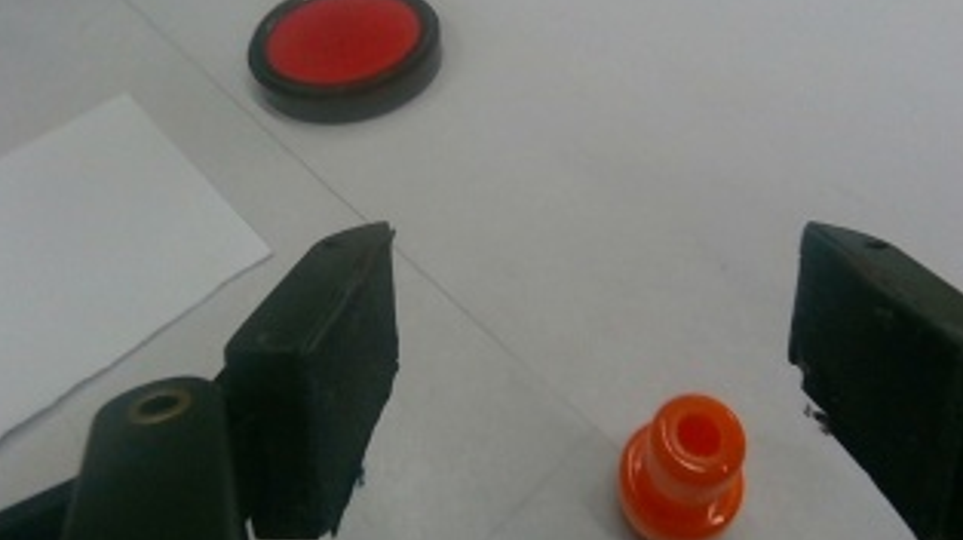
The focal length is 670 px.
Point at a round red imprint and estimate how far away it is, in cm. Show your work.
Pixel: (345, 38)
Edge pixels: (266, 48), (419, 29)
Size in pixels = √((419 - 266)² + (48 - 29)²) = 154 px
Real size ≈ 5.5 cm
Distance from the camera = focal length × real size / size in pixels = 670 × 5.5 / 154 = 23.9 cm
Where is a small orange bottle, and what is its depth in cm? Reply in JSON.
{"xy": [682, 455], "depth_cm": 12.0}
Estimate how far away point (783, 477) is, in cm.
15.2
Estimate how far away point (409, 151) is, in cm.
22.0
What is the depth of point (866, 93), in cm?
22.7
